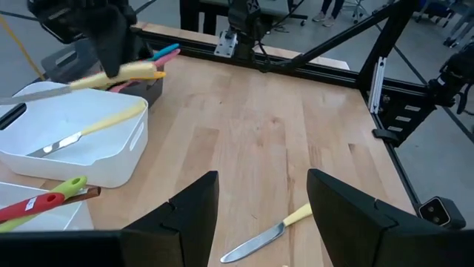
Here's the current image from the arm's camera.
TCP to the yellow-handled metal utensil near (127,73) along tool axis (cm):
19.6
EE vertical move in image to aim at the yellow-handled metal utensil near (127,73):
up
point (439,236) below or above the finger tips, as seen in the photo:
below
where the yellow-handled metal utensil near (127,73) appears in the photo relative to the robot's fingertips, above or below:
above
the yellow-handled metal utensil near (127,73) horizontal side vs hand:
left
